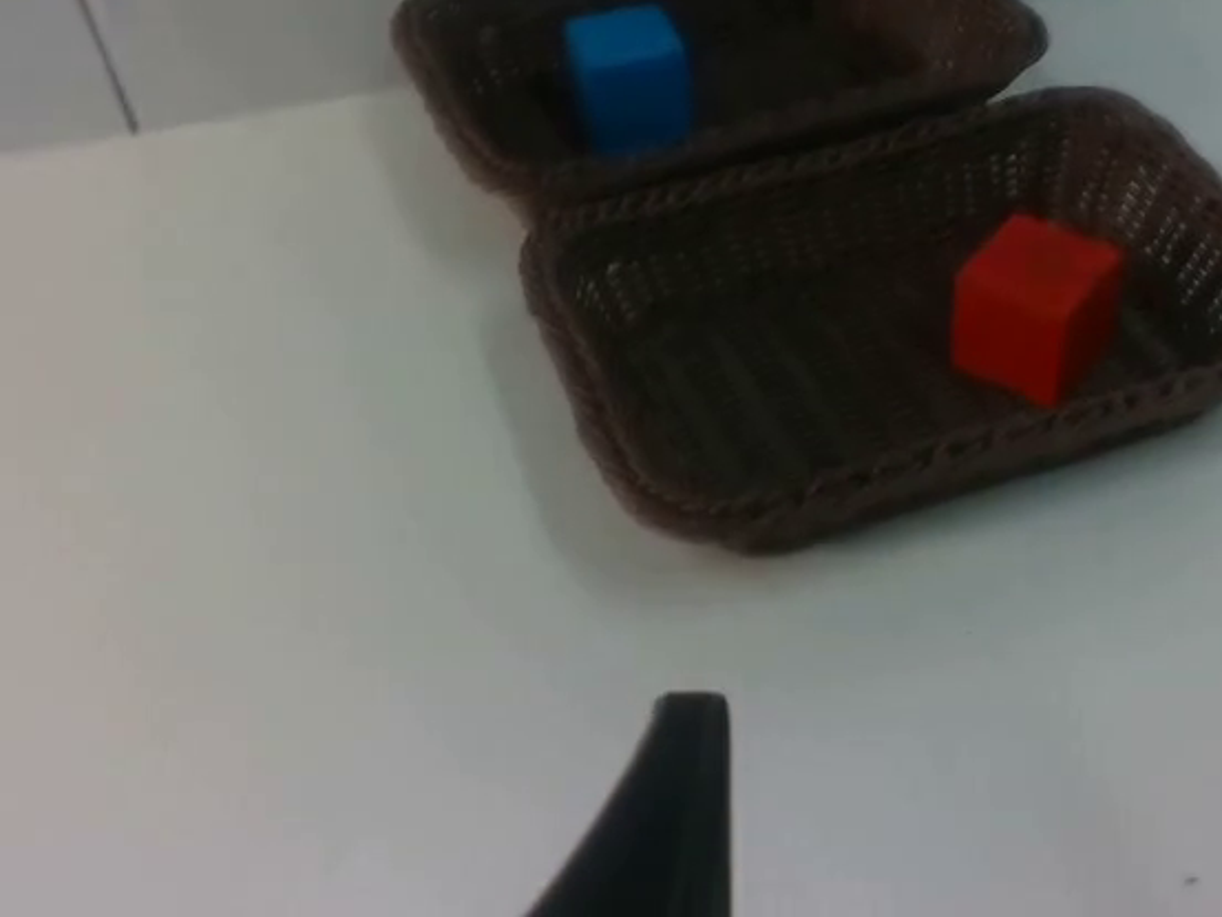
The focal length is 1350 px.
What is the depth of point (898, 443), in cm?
54.4
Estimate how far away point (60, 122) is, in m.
0.723
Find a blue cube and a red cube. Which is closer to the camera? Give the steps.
Blue cube: at (626, 74), depth ≈ 64.9 cm
Red cube: at (1035, 308), depth ≈ 52.3 cm
Depths: 52.3 < 64.9
Closer: red cube
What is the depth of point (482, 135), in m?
0.607
